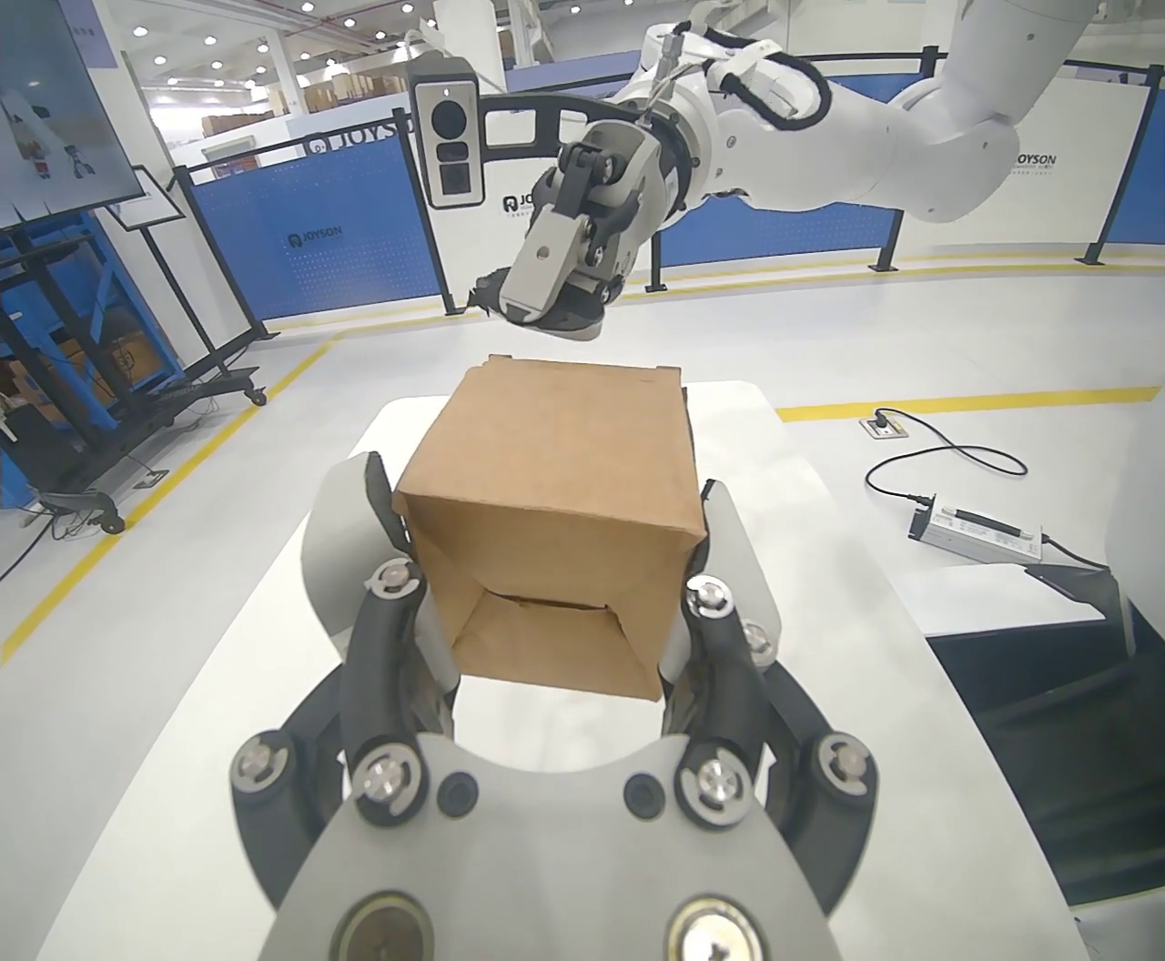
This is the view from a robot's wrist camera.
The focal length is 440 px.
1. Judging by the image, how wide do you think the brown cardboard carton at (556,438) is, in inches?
That'd be about 2.9 in.
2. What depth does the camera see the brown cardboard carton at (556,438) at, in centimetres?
Maybe 12.6 cm.
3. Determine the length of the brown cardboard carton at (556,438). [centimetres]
10.8 cm.
